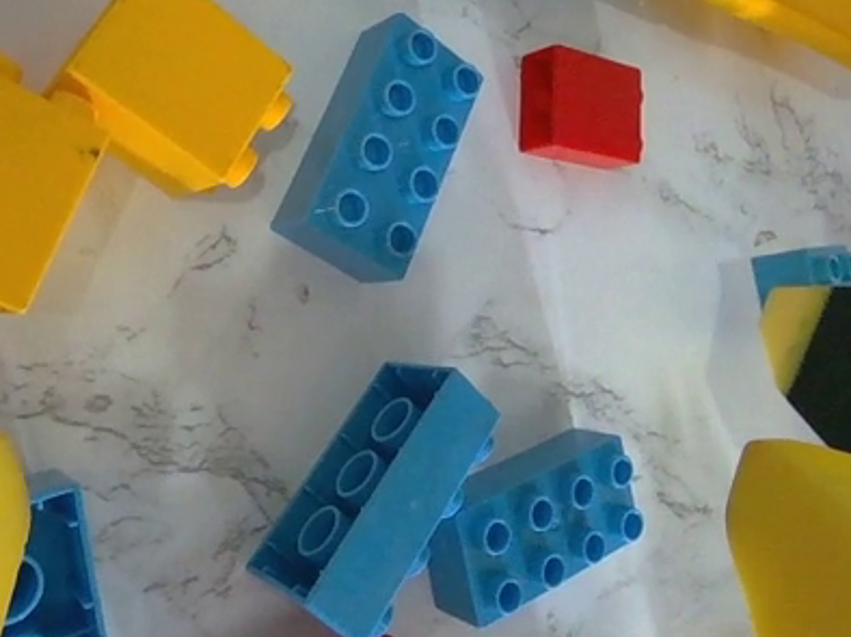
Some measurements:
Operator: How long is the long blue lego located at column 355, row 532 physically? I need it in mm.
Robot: 63 millimeters
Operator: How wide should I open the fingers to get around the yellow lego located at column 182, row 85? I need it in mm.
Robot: 42 millimeters
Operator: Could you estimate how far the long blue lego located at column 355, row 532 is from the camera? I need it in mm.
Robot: 185 millimeters
